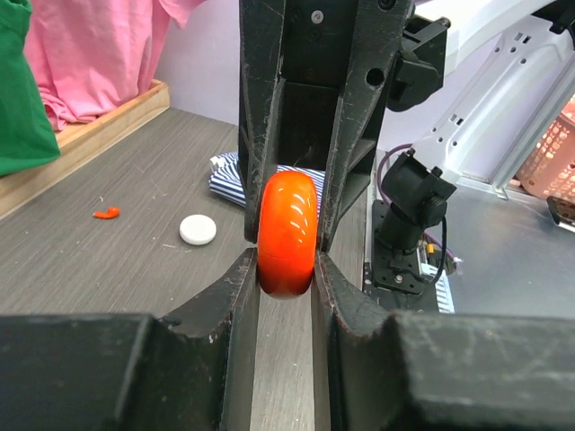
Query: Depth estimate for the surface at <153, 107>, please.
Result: ~27.6 inches
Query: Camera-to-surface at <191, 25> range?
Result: ~27.4 inches
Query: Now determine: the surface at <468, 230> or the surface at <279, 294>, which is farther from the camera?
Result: the surface at <468, 230>
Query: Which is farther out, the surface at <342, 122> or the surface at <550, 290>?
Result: the surface at <550, 290>
